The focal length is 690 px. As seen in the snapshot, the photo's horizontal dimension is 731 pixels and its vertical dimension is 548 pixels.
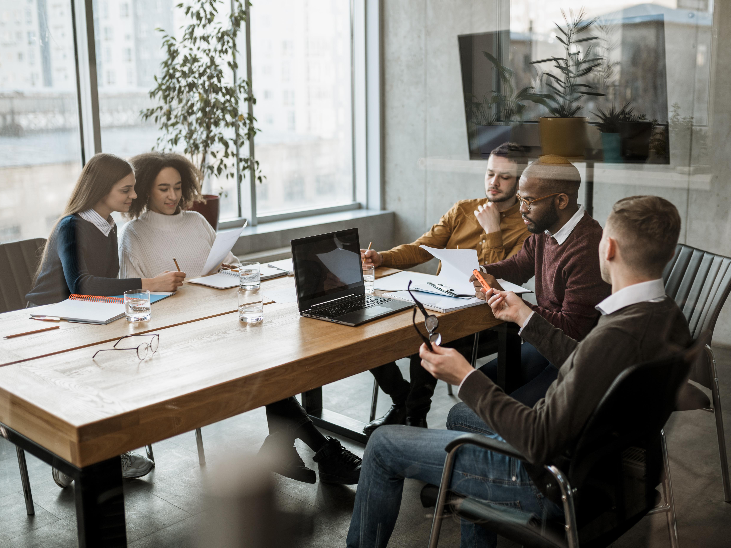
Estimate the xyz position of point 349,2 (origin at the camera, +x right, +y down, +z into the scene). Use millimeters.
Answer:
(-79, -1348, 3401)

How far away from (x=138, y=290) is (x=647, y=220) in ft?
4.90

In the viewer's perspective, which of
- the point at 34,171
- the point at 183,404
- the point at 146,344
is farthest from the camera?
the point at 34,171

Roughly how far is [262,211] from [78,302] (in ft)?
5.27

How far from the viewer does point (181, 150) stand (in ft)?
14.1

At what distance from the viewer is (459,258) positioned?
7.94 feet

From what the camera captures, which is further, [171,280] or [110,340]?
[171,280]

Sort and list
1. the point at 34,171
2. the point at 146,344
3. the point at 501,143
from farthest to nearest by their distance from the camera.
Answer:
the point at 34,171
the point at 501,143
the point at 146,344

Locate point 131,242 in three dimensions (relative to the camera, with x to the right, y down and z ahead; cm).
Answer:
(-98, -13, 289)

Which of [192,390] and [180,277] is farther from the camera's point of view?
[180,277]

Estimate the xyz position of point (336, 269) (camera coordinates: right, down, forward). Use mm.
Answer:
(-97, -16, 2260)

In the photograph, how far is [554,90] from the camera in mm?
2563

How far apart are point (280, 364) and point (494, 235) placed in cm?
144

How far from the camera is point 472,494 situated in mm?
1582

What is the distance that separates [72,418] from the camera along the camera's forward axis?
1.39 metres

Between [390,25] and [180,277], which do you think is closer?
[180,277]

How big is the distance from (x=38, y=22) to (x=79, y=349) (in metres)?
2.59

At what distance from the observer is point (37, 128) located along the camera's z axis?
12.4 feet

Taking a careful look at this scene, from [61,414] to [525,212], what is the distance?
1.68 metres

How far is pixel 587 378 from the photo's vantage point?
53.8 inches

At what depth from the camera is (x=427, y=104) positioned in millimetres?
3285

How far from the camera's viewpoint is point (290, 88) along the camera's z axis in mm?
3740

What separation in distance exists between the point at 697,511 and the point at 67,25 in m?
3.81
